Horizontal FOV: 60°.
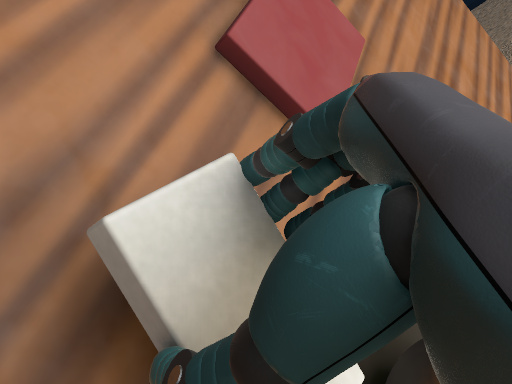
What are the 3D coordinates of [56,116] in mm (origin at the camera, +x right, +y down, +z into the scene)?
(-101, -38, 223)

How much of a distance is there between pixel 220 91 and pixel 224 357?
0.224m

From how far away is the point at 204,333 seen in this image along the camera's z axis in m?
0.156

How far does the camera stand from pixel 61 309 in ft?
0.636

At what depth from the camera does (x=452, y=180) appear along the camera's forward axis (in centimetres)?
7.3

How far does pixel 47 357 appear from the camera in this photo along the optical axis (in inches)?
7.25

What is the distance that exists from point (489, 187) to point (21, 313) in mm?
184

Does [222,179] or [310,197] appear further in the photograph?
[310,197]

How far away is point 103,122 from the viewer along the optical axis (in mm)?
239

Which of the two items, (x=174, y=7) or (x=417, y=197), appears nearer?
(x=417, y=197)

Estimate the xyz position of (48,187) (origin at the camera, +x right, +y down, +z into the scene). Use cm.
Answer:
(-9.8, -0.2, 20.8)

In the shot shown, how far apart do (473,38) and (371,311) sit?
763 mm

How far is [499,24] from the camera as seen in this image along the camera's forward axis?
1.888 m

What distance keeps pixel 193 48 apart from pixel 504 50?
181.6 centimetres

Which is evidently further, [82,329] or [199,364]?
[82,329]

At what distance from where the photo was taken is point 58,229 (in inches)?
8.06

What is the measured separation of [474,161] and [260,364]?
6.1 centimetres

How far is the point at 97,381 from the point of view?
0.633 ft

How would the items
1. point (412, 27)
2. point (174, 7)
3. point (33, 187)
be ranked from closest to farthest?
point (33, 187) → point (174, 7) → point (412, 27)

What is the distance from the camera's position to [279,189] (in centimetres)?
19.4

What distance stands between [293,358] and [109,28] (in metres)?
0.236

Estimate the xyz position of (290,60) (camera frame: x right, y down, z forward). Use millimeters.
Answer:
(26, -101, 338)

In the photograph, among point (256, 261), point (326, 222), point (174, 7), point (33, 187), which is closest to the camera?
point (326, 222)
